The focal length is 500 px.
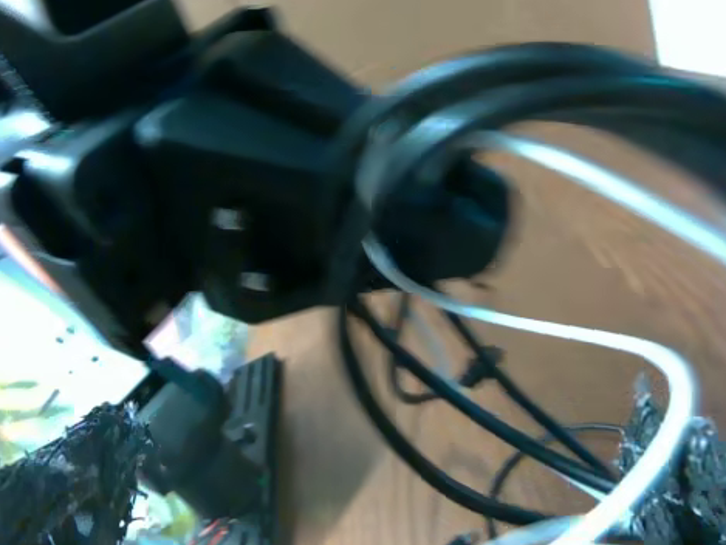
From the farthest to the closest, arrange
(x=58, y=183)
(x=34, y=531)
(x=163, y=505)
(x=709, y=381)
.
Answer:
1. (x=163, y=505)
2. (x=709, y=381)
3. (x=58, y=183)
4. (x=34, y=531)

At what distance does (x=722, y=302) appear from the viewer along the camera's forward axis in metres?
0.421

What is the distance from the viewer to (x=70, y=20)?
9.9 cm

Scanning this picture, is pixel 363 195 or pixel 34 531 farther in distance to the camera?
pixel 363 195

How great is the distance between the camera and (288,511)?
449mm

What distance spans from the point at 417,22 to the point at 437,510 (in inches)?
28.28

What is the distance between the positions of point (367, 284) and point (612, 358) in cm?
37.4

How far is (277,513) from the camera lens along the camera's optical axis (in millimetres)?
452

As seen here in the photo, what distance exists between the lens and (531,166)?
0.776 metres

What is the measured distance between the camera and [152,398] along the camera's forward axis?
38.1 centimetres

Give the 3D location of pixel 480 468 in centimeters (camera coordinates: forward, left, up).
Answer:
(39.7, -9.4, -15.5)

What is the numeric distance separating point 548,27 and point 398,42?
252 millimetres

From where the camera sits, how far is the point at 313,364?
0.615 m

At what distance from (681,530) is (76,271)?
12.8 centimetres

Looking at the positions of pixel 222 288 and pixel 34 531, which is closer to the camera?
pixel 34 531

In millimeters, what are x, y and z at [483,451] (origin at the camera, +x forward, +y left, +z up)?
(409, -99, -146)

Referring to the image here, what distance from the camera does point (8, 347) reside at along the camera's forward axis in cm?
36.4

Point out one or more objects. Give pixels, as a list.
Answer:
- white cable (669, 438)
